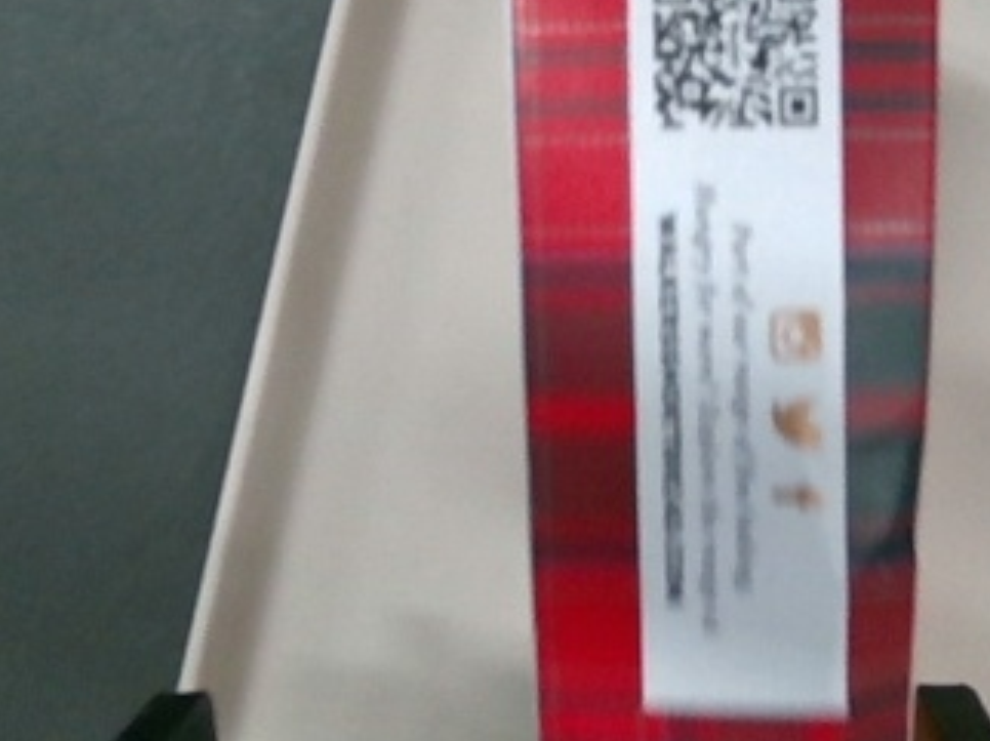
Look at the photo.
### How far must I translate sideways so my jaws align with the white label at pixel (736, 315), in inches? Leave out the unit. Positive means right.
0.8

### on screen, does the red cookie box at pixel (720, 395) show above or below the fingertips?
above

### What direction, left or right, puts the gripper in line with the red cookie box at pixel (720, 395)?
right

